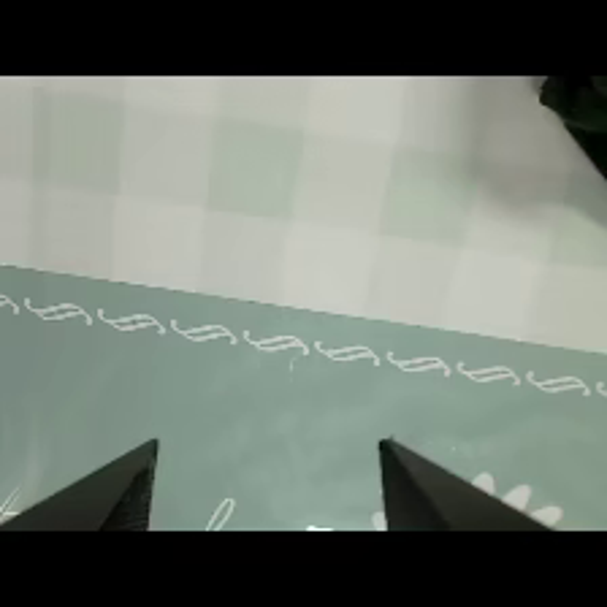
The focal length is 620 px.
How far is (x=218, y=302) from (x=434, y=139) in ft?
0.402

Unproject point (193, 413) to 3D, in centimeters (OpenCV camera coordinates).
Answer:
(-3.6, 3.8, 31.8)

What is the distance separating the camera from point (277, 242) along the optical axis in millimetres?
289

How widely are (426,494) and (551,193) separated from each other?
186 mm

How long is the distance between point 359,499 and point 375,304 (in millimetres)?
107

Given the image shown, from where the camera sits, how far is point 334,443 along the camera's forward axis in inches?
12.64

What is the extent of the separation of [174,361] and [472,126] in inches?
6.89

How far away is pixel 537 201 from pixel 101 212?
0.199 metres

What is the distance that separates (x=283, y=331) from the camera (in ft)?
0.995

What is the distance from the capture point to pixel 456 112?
27.0 cm

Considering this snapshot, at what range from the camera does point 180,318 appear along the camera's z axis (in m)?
0.302

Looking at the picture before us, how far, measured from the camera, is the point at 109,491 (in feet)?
0.495

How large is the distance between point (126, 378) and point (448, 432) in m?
0.166

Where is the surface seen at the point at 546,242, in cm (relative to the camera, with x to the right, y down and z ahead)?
(13.0, -4.4, 28.8)

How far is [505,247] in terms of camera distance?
289mm

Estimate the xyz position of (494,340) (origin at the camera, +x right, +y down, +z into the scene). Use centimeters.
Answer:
(11.3, 0.1, 30.3)

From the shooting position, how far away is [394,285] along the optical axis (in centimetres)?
29.5

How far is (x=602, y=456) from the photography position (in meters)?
0.319
